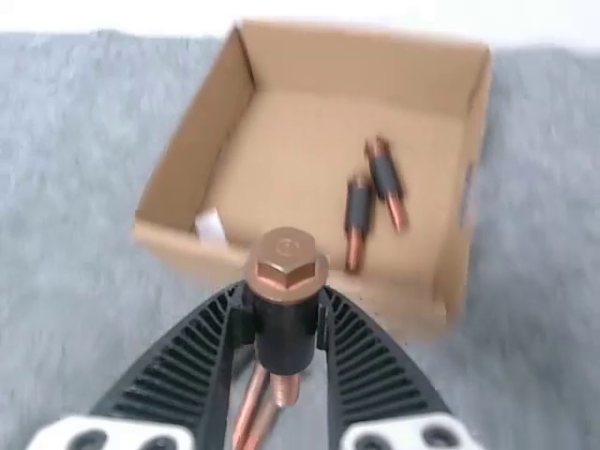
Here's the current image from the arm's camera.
(1) Along the viewing direction, how far away is the point at (x=538, y=191)?
Solution: About 30.7 centimetres.
(2) How far back from the lens is the point at (x=506, y=249)?
Solution: About 29.0 centimetres.
(3) Estimate the distance from the camera to the point at (x=312, y=26).
Solution: About 31.0 centimetres.
(4) So how far away from us is the point at (x=139, y=146) in this picture?
Solution: About 36.4 centimetres.
(5) Tell me how far into the scene the point at (x=133, y=401) sits, measured from the camera.
Solution: About 8.1 centimetres.
(6) Of the point at (x=59, y=78) and the point at (x=164, y=197), which one is farther from the camera?
Solution: The point at (x=59, y=78).
(7) Could you tell me how far apart the point at (x=312, y=26) and the point at (x=133, y=401) really are?
Solution: About 29.3 centimetres.
